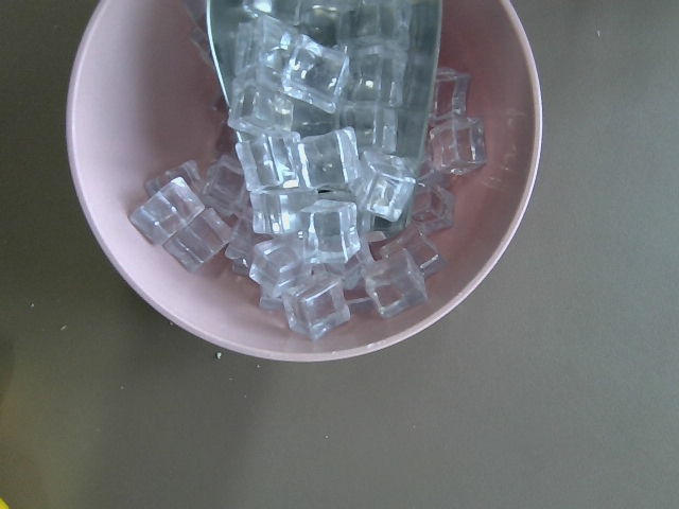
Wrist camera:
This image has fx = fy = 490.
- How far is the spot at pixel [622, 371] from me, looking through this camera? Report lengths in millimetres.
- 302 millimetres.
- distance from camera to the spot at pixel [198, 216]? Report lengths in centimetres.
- 24.2 centimetres.
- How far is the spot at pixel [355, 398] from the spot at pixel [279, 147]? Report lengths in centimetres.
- 16.8 centimetres.
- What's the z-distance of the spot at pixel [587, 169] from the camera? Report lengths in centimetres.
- 30.0 centimetres.
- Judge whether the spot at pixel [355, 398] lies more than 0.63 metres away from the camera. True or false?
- False.
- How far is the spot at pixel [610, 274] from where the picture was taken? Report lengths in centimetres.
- 30.1 centimetres.
